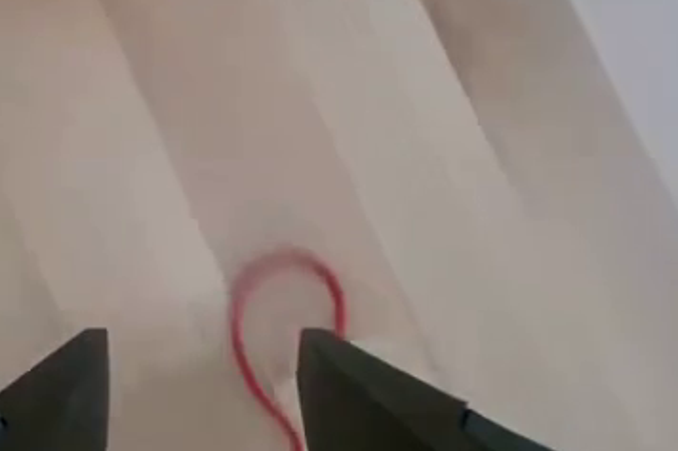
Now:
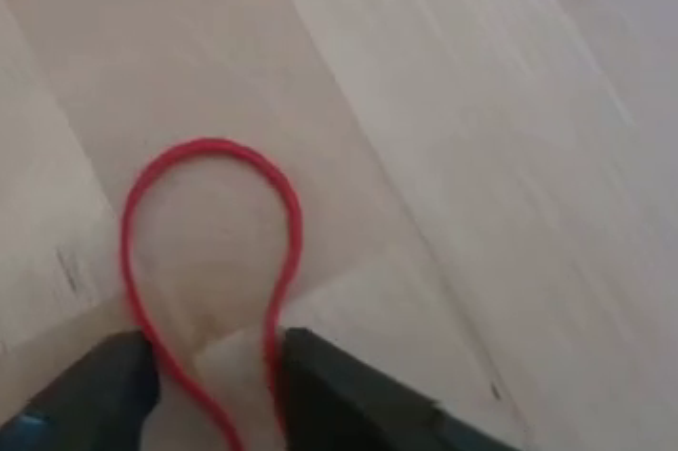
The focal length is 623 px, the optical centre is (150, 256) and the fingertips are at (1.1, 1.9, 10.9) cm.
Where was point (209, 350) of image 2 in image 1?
[284, 385]
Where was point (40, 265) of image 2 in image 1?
[182, 323]
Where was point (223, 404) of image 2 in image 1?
[290, 418]
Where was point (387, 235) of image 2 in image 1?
[392, 319]
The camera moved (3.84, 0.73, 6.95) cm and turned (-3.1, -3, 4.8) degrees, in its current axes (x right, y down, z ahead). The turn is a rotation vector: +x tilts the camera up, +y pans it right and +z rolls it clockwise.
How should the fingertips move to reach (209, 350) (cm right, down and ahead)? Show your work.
Same point in image 1: (284, 385)
Lens distortion: small
Without the rotation = (284, 385) rotated by (3.1, 3, -4.8) degrees = (326, 339)
Disparity in x = 326 - 209 = 117 px
Pixels from centre = 326 - 150 = 176 px
Depth = (focal length * move right - pixels from centre * move ahead) / disparity = (623 * 3.84 - 176 * 6.95) / 117 = (2392.32 - 1223.2) / 117 = 1169.12 / 117 = 10.0 cm
Right of the camera = (x - centre x) * depth / focal length = (209 - 150) * 10.0 / 623 = 0.9 cm
Down from the camera = (y - centre y) * depth / focal length = (350 - 256) * 10.0 / 623 = 1.5 cm
From the fingertips = (right, down, depth) - fingertips = (0.9, 1.5, 10.0) - (1.1, 1.9, 10.9) = (-0.2, -0.4, -0.9) cm
Between the fingers? yes
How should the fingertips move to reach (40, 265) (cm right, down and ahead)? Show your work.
Same point in image 1: (182, 323)
Lens distortion: small
Without the rotation = (182, 323) rotated by (3.1, 3, -4.8) degrees = (219, 285)
Disparity in x = 219 - 40 = 179 px
Pixels from centre = 219 - 150 = 69 px
Depth = (focal length * move right - pixels from centre * move ahead) / disparity = (623 * 3.84 - 69 * 6.95) / 179 = (2392.32 - 479.55) / 179 = 1912.77 / 179 = 10.7 cm
Right of the camera = (x - centre x) * depth / focal length = (40 - 150) * 10.7 / 623 = -1.9 cm
Down from the camera = (y - centre y) * depth / focal length = (265 - 256) * 10.7 / 623 = 0.2 cm
From the fingertips = (right, down, depth) - fingertips = (-1.9, 0.2, 10.7) - (1.1, 1.9, 10.9) = (-3.0, -1.7, -0.2) cm
Between the fingers? maybe
